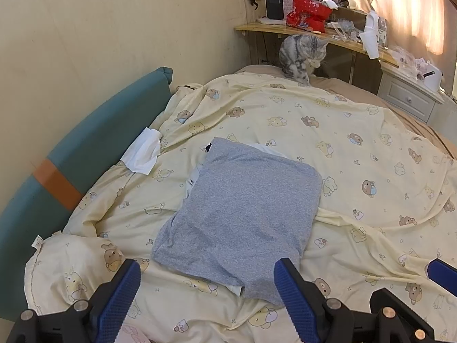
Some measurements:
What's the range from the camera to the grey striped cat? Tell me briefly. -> Measured from the camera, the grey striped cat is 26.8 in away.
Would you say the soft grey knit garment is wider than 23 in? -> Nope
